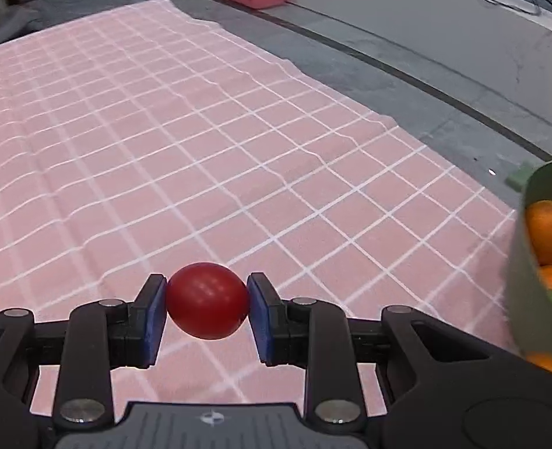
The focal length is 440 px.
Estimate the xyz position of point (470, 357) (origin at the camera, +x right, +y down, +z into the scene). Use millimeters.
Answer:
(42, 29, 84)

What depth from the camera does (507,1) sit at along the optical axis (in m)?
1.242

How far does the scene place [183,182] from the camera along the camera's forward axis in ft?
1.252

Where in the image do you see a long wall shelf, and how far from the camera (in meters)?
(500,25), 1.224 meters

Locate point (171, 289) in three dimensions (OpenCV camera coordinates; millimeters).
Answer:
(-33, 21, 137)

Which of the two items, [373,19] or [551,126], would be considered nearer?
[551,126]

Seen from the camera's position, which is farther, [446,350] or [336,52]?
[336,52]

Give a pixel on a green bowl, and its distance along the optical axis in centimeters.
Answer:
(527, 287), 23.0 centimeters

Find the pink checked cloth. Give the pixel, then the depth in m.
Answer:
(92, 153), 0.406 m

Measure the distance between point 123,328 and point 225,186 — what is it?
28.4 centimetres

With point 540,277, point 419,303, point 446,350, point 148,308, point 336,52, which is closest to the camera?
point 446,350

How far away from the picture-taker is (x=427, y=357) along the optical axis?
0.080 m

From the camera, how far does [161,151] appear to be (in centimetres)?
41.3

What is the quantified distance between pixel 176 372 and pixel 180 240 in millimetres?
112

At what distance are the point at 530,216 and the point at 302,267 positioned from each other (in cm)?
17.5

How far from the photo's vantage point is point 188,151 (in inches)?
16.30

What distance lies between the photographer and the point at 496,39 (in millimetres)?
1266

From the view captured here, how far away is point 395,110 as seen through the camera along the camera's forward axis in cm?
124.6

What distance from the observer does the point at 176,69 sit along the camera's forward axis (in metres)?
0.538

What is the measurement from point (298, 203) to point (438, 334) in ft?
0.921

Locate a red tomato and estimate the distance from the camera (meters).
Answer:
(206, 300), 0.133 meters
